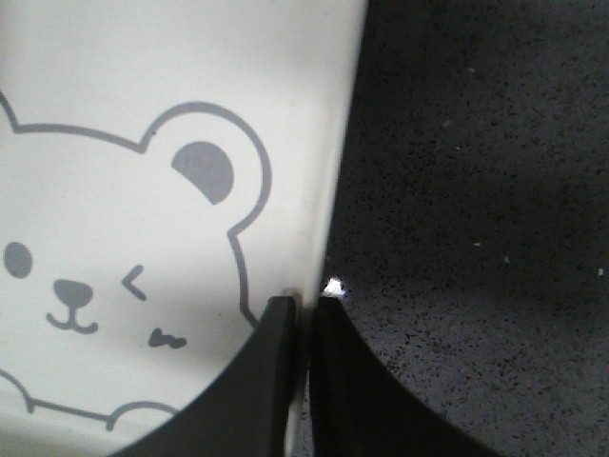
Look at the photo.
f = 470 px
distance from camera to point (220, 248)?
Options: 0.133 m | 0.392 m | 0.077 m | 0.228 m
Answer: 0.133 m
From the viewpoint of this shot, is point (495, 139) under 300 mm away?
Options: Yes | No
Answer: Yes
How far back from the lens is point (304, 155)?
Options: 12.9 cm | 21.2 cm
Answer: 12.9 cm
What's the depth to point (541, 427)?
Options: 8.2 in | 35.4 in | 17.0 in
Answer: 8.2 in
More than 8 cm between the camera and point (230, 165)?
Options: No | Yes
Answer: Yes
